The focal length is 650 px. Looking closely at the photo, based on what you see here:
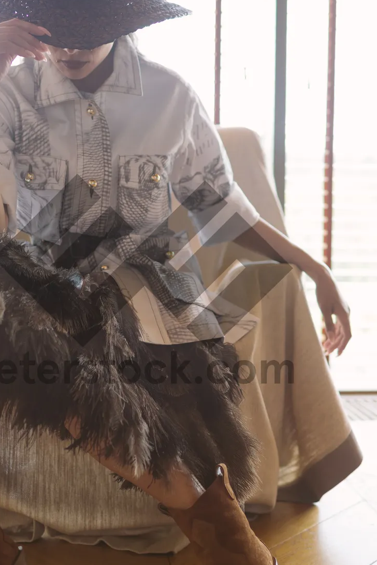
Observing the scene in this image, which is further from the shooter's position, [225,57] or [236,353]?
[225,57]

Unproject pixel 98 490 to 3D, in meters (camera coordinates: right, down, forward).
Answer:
(-0.16, 0.37, 1.14)

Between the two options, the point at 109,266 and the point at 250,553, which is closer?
the point at 250,553

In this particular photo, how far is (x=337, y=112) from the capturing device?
233cm

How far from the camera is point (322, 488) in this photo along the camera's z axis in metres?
1.32

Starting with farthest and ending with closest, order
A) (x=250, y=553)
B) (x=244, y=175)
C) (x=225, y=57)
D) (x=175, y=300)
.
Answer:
1. (x=225, y=57)
2. (x=244, y=175)
3. (x=175, y=300)
4. (x=250, y=553)

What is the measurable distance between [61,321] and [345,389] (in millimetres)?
1752

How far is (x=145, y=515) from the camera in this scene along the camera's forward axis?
45.3 inches

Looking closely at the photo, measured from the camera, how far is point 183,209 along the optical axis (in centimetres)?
132

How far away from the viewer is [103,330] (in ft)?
2.89

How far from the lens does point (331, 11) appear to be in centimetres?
229

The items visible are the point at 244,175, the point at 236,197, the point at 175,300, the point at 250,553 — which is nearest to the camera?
the point at 250,553

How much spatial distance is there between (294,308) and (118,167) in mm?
447

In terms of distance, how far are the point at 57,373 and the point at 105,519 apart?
43 centimetres

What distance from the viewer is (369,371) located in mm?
2438

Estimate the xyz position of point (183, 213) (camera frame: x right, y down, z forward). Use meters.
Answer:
(-0.01, -0.14, 1.35)

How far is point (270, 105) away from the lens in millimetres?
2331

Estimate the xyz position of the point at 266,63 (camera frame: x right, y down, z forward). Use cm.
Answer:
(28, -79, 234)

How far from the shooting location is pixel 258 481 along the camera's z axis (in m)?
1.05

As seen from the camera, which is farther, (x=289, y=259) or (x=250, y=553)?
(x=289, y=259)

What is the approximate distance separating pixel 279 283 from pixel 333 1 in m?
1.46

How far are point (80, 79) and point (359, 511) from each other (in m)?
1.01

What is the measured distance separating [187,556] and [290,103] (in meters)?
1.64
